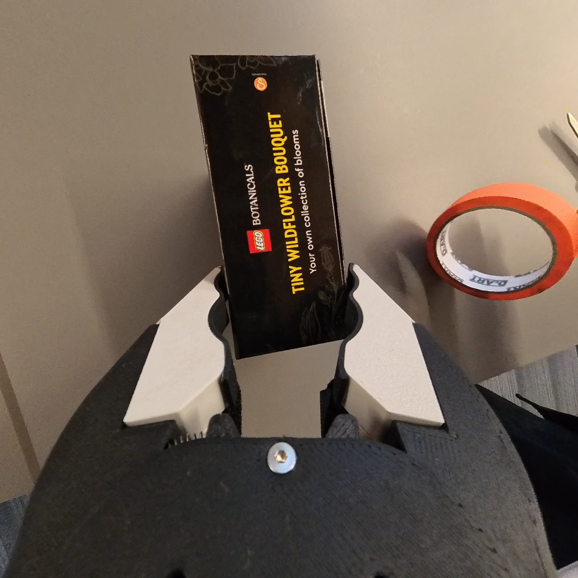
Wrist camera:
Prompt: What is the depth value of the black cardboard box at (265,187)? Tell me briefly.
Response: Roughly 10.7 cm.

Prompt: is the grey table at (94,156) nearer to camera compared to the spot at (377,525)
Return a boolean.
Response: False

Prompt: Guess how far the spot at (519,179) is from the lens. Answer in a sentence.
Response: That's 27.2 cm.

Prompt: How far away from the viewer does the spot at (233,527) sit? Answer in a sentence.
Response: It's 4.1 cm away.

